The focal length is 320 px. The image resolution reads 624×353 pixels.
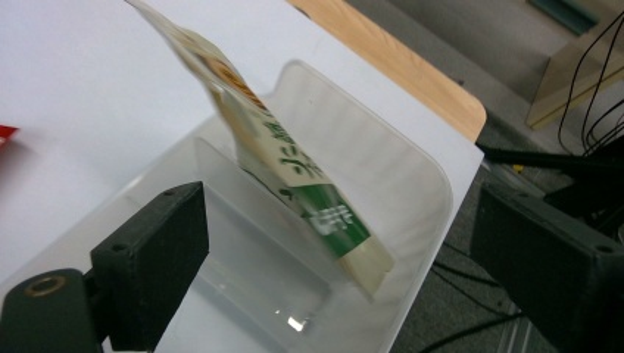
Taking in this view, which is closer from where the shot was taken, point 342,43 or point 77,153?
point 77,153

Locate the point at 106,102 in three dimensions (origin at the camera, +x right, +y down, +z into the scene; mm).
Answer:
(-155, -56, 241)

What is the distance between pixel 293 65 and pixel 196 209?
12.7 centimetres

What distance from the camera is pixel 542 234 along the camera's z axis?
0.069m

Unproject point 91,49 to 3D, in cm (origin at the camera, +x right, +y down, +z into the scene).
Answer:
(-17.8, -10.3, 25.7)

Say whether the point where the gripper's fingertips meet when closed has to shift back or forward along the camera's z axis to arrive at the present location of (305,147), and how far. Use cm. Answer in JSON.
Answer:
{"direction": "forward", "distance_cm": 11.5}

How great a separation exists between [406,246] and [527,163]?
1.114 m

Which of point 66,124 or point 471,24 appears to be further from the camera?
point 471,24

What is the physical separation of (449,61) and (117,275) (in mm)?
1531

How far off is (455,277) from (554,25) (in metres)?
0.897

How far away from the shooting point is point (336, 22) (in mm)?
380

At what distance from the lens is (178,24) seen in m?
0.291

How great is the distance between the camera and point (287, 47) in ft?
1.033

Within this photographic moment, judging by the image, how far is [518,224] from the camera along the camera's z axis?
76 millimetres

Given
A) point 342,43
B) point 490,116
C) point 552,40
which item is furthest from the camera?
point 552,40

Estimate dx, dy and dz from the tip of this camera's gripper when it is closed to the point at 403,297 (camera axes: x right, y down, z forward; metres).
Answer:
(0.033, 0.049, 0.032)

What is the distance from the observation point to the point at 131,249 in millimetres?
61

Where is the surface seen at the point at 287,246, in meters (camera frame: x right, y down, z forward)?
(-0.017, 0.050, 0.229)

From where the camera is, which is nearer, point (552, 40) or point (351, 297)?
point (351, 297)

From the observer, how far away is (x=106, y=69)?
252 millimetres

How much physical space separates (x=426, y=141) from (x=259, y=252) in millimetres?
192

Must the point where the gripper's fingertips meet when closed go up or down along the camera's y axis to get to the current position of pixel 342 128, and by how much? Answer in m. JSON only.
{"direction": "up", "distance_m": 0.036}

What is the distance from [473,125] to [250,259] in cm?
29.4

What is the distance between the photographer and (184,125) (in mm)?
250

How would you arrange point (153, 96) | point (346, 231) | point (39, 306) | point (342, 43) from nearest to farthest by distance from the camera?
point (39, 306) < point (346, 231) < point (153, 96) < point (342, 43)

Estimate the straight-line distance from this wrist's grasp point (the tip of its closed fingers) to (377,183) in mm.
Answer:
107

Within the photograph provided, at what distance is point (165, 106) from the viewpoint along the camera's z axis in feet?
0.829
